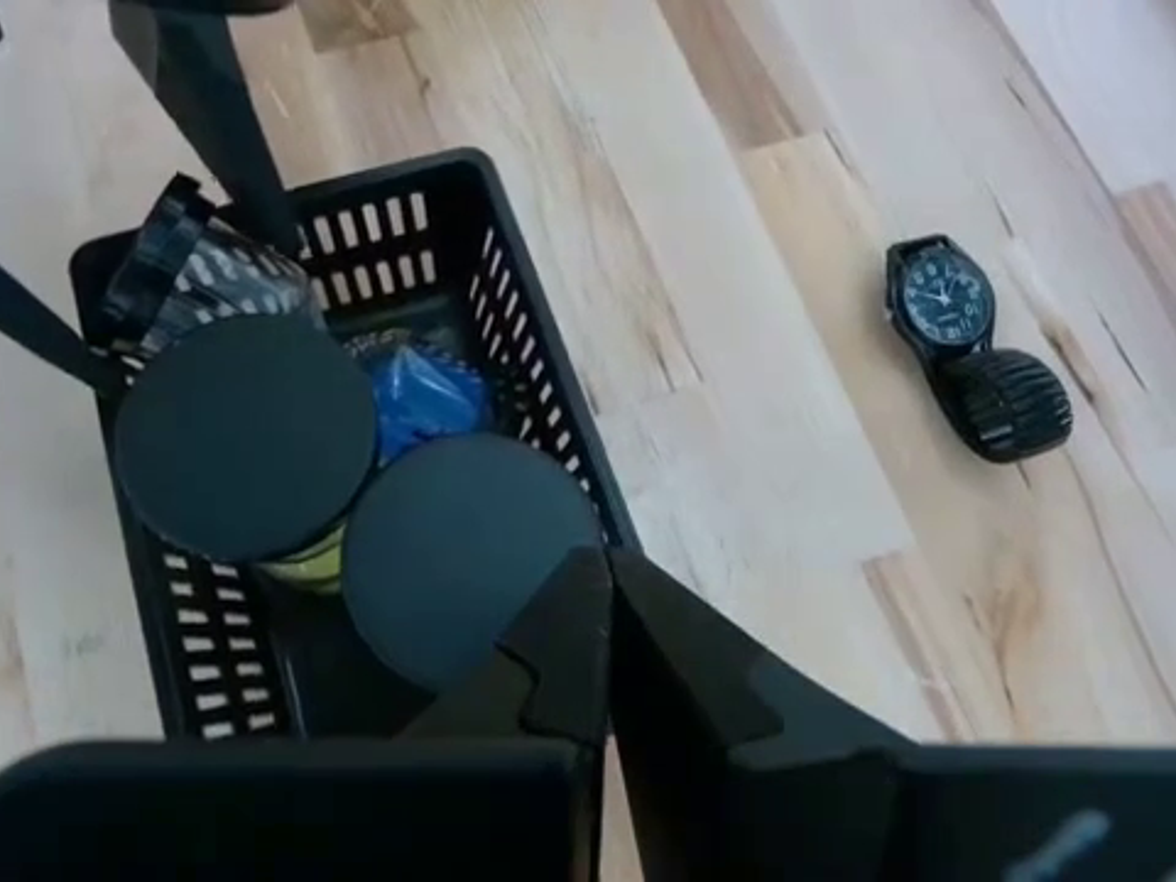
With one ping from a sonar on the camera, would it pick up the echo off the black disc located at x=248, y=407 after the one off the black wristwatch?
no
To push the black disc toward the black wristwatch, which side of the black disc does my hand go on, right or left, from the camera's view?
left
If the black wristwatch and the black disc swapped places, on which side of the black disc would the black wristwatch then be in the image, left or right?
left
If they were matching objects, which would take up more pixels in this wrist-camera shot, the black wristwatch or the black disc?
the black disc
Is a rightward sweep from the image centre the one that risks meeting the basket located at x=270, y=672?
no
